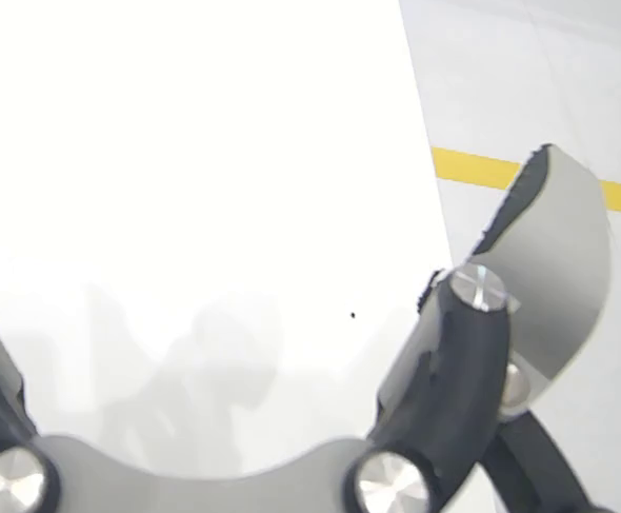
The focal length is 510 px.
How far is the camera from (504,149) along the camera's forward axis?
1.518 metres

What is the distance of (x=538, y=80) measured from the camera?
5.569ft

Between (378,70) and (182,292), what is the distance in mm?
196

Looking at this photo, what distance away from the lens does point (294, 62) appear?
30.2 centimetres

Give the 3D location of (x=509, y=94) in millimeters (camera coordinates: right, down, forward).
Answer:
(616, -498, 1623)

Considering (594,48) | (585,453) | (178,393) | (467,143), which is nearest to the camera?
(178,393)

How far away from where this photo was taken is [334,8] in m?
0.335

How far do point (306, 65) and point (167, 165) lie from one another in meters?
0.117

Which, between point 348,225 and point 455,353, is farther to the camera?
point 348,225

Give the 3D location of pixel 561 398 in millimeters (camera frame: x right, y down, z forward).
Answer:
(519, 290, 1235)

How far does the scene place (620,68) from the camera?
1.868 meters

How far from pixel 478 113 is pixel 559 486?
62.70 inches

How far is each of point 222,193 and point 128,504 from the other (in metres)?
0.201

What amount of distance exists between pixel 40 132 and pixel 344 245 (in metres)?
0.162

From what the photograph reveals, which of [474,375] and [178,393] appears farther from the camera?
[178,393]

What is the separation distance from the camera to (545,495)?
0.277 ft

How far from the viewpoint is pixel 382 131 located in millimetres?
304

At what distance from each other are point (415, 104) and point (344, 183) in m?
0.085

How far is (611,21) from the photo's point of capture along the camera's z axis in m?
2.001

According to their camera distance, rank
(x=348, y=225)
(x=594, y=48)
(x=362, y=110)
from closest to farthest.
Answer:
1. (x=348, y=225)
2. (x=362, y=110)
3. (x=594, y=48)

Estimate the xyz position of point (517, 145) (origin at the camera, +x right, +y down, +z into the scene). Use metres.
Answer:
(0.588, -0.317, 1.537)

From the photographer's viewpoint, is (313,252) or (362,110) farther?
(362,110)

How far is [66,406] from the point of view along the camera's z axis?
0.190 meters
